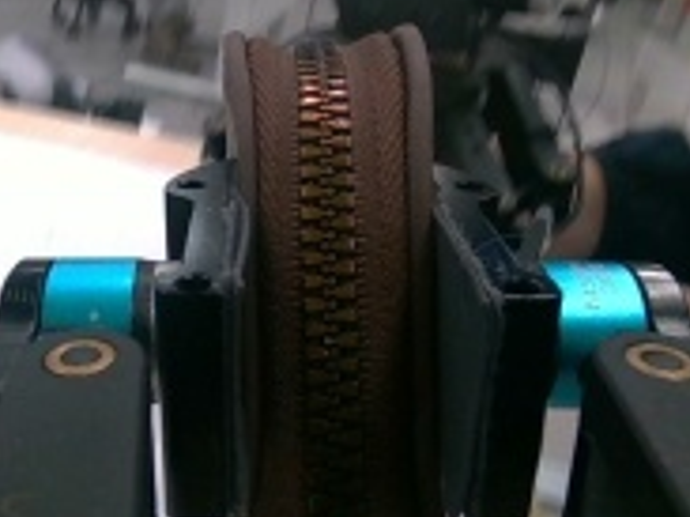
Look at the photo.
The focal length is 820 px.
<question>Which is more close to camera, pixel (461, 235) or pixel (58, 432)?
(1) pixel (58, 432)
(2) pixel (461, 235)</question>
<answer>(1) pixel (58, 432)</answer>
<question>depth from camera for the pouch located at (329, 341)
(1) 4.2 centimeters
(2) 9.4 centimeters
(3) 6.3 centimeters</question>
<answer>(2) 9.4 centimeters</answer>
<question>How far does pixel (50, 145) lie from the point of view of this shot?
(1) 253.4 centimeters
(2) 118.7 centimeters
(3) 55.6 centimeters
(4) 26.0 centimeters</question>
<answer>(3) 55.6 centimeters</answer>
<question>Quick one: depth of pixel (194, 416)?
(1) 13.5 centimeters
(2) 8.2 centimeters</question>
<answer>(2) 8.2 centimeters</answer>
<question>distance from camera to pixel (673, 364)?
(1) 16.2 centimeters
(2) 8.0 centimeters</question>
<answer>(2) 8.0 centimeters</answer>
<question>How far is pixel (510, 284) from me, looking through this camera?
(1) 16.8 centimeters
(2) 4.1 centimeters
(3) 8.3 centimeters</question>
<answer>(3) 8.3 centimeters</answer>
